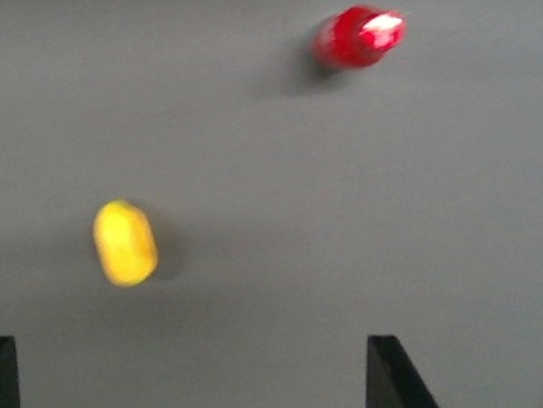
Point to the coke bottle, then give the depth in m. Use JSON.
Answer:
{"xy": [357, 36], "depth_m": 0.420}

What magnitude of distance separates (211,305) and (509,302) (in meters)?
0.318

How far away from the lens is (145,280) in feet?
2.053

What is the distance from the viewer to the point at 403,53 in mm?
595

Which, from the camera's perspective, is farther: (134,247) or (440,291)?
(440,291)

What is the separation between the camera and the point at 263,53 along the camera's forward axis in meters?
0.583

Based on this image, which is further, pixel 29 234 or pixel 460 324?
pixel 460 324

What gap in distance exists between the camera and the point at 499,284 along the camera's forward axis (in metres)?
0.659

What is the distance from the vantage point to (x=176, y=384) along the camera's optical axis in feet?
2.146

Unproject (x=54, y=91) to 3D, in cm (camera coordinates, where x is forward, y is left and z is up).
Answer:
(57.4, 21.9, 11.3)

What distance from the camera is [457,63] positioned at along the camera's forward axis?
602mm

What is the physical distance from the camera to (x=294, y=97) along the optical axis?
0.596m

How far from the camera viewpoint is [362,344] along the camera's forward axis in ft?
2.169

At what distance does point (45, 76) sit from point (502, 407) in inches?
23.73

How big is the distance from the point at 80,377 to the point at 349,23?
463 mm

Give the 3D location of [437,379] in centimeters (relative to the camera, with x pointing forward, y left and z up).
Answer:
(67.7, -17.8, -18.8)

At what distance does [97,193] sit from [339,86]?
0.269 m

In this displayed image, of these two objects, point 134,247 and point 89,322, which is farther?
point 89,322

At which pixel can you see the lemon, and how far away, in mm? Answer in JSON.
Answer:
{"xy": [125, 240], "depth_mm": 565}
